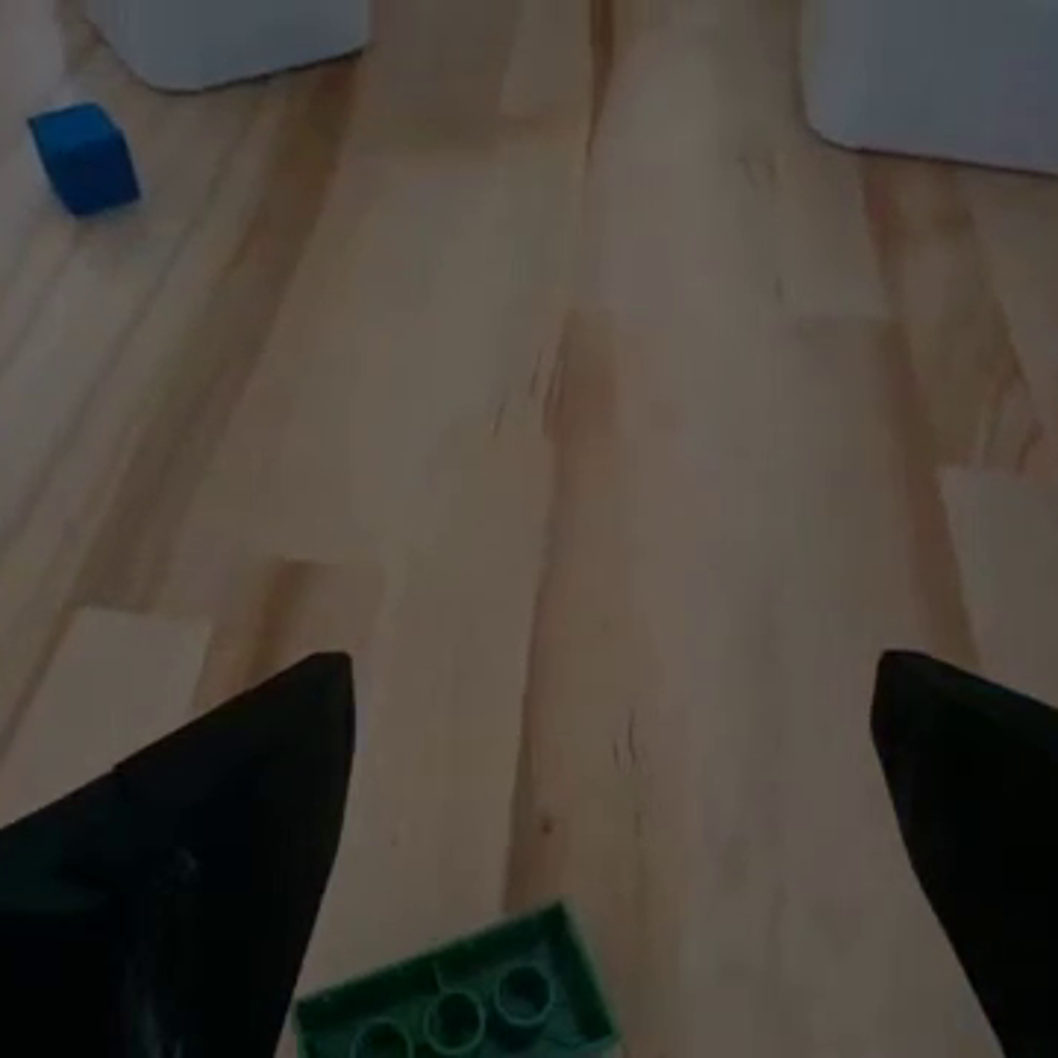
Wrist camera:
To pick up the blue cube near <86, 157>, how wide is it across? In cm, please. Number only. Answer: 3.4
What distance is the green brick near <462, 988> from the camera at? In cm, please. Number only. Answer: 20.3
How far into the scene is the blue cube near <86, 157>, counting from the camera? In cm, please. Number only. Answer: 37.8
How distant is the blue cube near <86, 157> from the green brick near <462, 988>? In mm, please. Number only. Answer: 346
